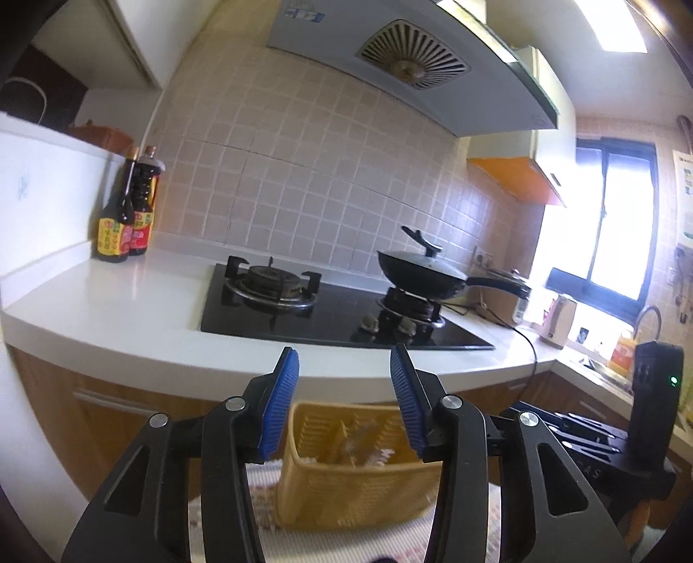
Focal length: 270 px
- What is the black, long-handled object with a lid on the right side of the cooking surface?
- A frying pan
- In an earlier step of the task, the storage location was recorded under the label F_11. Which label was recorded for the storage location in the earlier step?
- F_11
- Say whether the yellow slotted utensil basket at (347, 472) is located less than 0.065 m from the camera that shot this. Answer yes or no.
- No
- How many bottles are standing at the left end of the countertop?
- Two bottles
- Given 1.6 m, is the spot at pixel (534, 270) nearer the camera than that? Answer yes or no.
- Yes
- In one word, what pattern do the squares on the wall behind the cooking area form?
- Grid
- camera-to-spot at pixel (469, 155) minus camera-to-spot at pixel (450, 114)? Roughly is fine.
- The spot at pixel (469, 155) is 0.19 m farther back.
